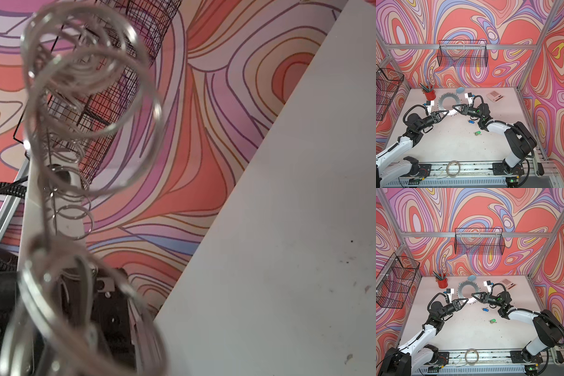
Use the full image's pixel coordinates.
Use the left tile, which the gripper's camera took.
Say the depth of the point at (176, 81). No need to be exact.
about 0.65 meters

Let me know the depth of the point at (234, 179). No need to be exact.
about 0.73 meters

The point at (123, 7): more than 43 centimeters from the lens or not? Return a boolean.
true

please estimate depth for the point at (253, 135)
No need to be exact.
about 0.72 meters

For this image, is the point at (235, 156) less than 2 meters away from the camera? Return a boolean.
true

